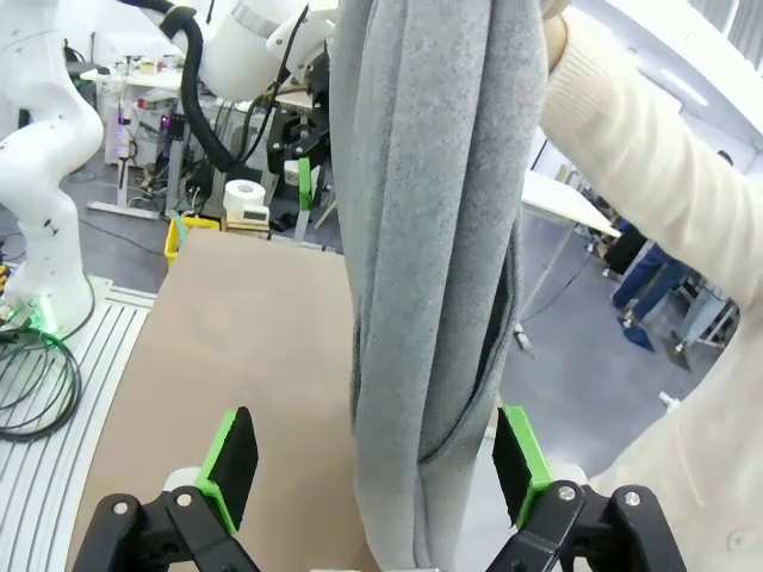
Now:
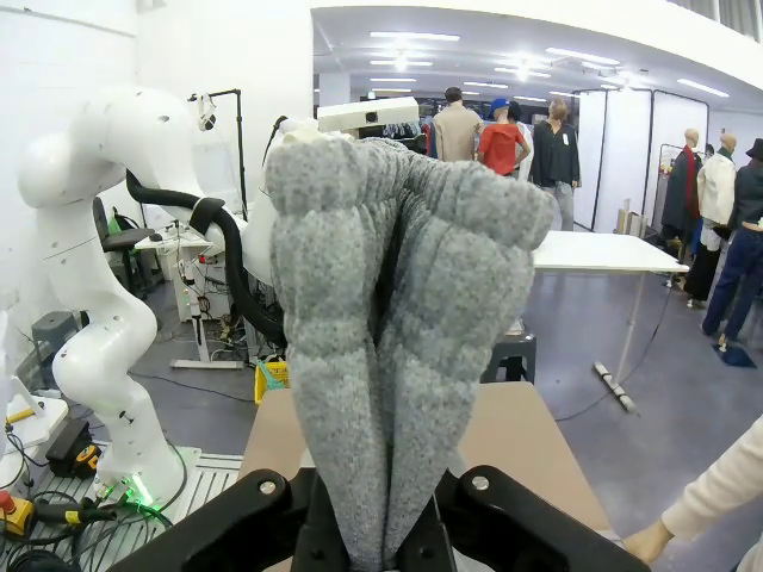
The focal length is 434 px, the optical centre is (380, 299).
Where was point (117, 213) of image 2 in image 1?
[67, 45]
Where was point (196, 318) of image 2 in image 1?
[122, 160]
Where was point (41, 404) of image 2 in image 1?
out of view
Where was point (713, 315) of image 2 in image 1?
[626, 290]
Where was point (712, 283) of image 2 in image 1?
[633, 261]
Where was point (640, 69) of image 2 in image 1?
[629, 47]
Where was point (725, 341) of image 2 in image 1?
[631, 318]
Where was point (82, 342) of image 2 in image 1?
[24, 139]
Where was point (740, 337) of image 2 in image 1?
[646, 321]
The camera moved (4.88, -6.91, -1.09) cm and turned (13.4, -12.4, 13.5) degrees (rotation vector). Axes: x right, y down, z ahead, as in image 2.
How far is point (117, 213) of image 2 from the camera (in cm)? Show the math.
Match in image 1: (67, 45)
Lens distortion: too large to triangulate
Depth by eye ~ 341.3 cm
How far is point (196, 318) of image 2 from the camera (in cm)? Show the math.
Match in image 1: (122, 160)
Lens distortion: too large to triangulate
Depth by eye ~ 238.7 cm
